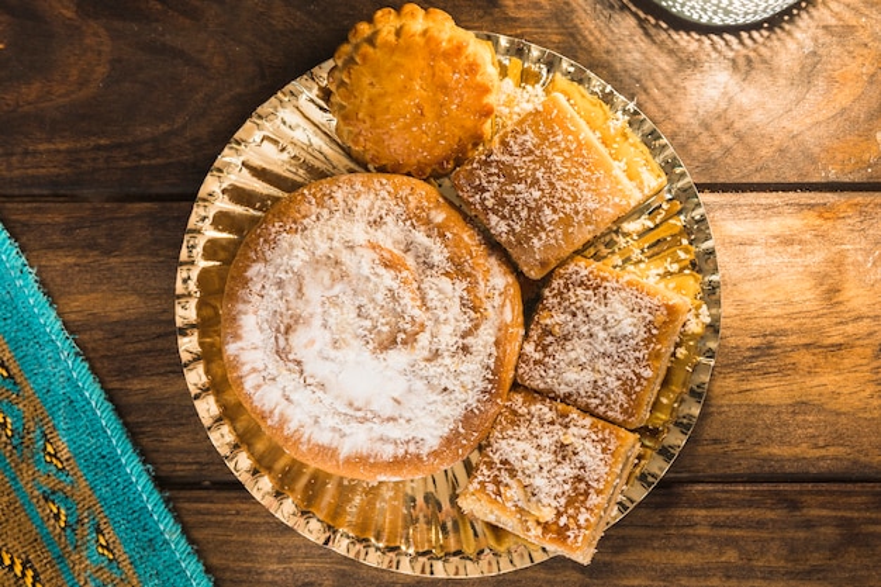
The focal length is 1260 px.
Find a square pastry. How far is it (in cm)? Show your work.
Pixel: (545, 186)
Edges: (477, 217), (611, 158)
Size in the image = √((611 − 477)² + (217 − 158)²) = 146 px
Physical size ≈ 5.8 cm
Distance = focal length × physical size ÷ size in the image = 1260 × 5.8 ÷ 146 = 50.1 cm
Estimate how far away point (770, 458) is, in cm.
55.5
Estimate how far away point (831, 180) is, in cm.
55.1
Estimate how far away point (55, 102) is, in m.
0.556
